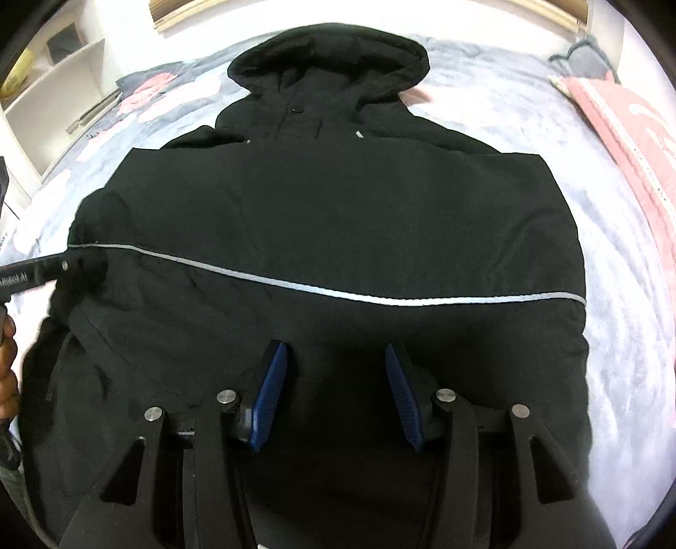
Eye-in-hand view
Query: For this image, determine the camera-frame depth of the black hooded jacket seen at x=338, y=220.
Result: 13.9 cm
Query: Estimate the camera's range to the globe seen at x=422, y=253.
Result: I can't spot any globe.
